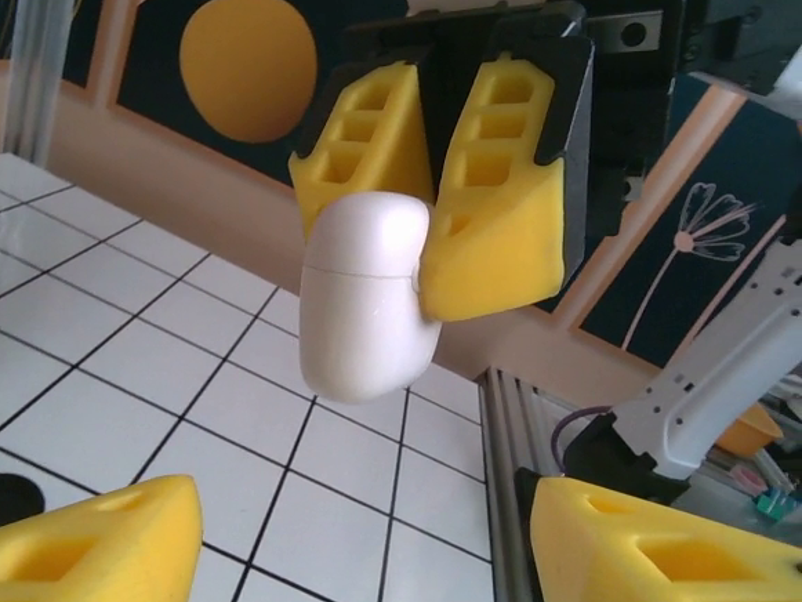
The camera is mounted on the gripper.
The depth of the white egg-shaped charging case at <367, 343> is 0.107 m.
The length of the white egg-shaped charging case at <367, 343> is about 0.041 m.
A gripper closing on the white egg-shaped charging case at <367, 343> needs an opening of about 0.024 m.
